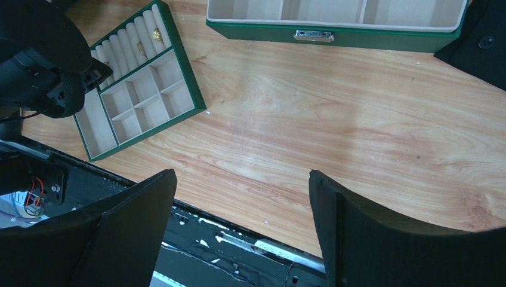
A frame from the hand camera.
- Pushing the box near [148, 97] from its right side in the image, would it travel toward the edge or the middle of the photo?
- the edge
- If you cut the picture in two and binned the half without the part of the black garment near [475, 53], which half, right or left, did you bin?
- left
